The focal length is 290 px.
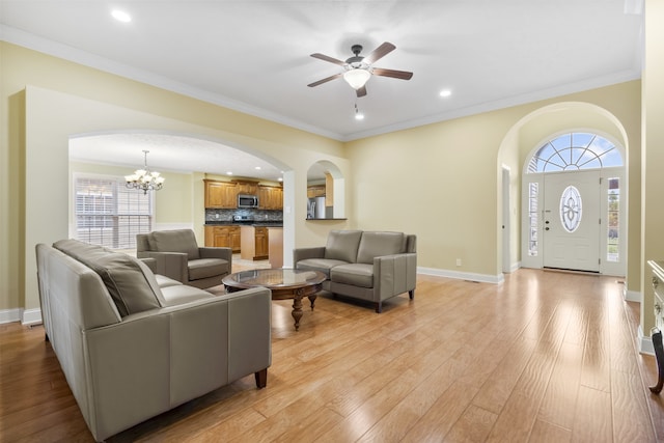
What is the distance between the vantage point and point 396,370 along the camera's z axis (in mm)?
2072

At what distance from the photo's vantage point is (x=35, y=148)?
2943mm

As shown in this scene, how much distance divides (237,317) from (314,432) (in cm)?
71

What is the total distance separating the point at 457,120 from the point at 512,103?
83 centimetres

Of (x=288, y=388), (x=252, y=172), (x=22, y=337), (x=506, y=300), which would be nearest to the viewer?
(x=288, y=388)

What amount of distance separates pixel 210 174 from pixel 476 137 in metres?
7.65

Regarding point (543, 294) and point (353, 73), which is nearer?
point (353, 73)

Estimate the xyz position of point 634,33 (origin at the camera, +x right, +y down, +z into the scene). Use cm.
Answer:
(304, -189, 295)

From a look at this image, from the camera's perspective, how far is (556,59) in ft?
11.2

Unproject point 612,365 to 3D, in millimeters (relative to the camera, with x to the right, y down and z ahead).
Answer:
(2035, 1046, 2131)

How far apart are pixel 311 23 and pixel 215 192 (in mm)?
7432

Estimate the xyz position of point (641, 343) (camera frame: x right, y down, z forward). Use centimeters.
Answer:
(246, 97, 234)

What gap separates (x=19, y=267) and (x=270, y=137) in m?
3.57

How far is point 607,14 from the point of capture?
2658 mm

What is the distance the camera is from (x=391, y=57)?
3.36 m

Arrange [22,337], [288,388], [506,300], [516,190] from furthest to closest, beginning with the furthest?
[516,190]
[506,300]
[22,337]
[288,388]

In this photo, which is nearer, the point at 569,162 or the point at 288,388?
the point at 288,388

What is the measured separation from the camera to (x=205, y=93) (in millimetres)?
4250

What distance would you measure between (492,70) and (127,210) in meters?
9.07

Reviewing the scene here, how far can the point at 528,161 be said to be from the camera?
6.17 m

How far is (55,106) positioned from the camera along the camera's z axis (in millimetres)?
3035

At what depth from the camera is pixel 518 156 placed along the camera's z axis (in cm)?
623

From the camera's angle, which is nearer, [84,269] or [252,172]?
[84,269]
